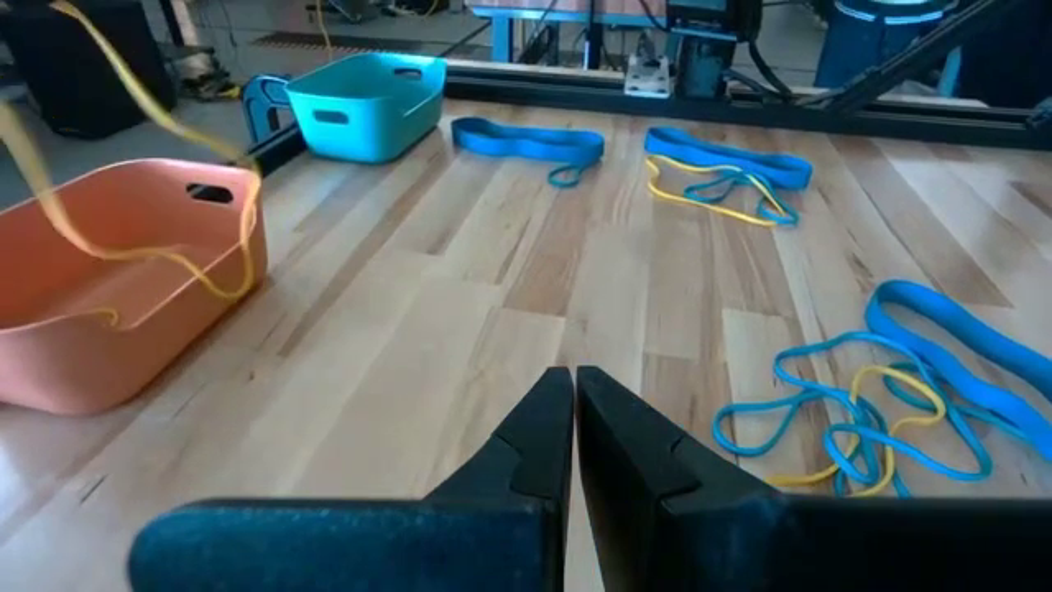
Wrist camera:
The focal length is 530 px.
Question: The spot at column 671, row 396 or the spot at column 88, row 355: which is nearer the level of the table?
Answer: spot at column 671, row 396

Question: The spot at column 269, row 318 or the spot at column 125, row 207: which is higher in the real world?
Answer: spot at column 125, row 207

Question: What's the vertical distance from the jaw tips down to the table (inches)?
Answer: 4.3

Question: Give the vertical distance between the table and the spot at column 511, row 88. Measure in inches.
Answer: 0.6

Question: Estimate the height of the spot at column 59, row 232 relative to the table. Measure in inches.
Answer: 1.6

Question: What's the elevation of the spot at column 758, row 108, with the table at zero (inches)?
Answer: 0.7

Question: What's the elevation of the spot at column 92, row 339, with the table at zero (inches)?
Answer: 1.7

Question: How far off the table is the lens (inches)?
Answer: 7.4

